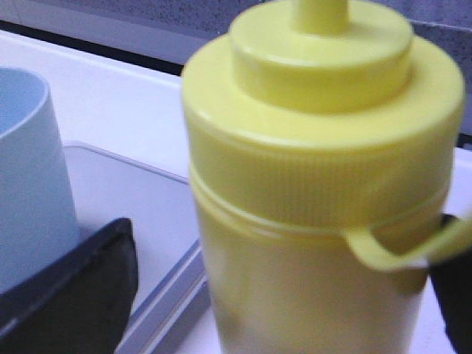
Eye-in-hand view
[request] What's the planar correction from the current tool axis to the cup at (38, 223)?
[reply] left: 104 mm and down: 30 mm
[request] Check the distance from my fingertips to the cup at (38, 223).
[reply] 123 mm
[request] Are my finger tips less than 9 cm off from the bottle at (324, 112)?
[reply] yes
